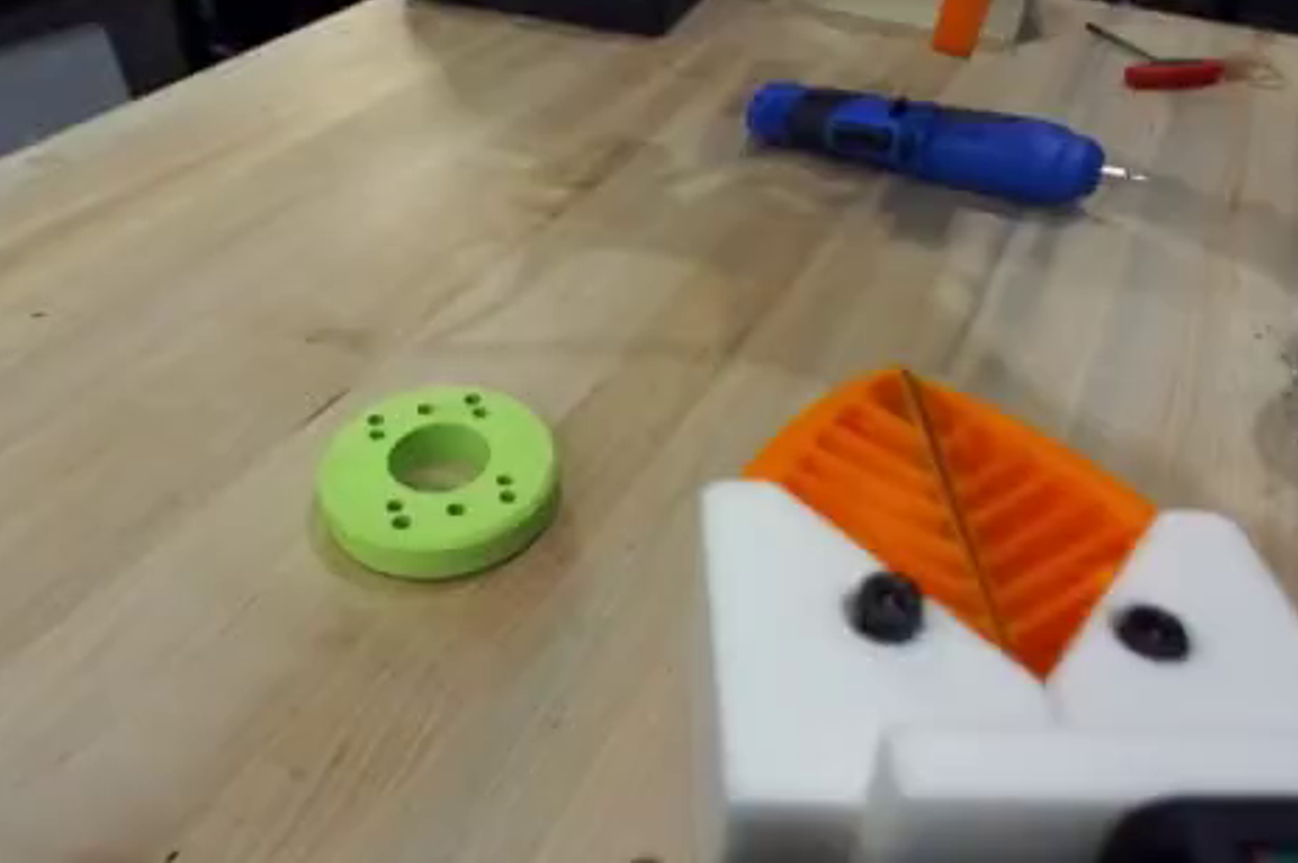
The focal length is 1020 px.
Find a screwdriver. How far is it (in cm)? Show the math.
Pixel: (1021, 161)
Endpoints: (746, 119), (1143, 178)
Size in pixels = √((1143 - 746)² + (178 - 119)²) = 401 px
True size ≈ 24.5 cm
Depth = focal length · true size / size in pixels = 1020 · 24.5 / 401 = 62.3 cm
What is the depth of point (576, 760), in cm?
30.9
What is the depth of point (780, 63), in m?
0.747
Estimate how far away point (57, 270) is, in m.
0.508
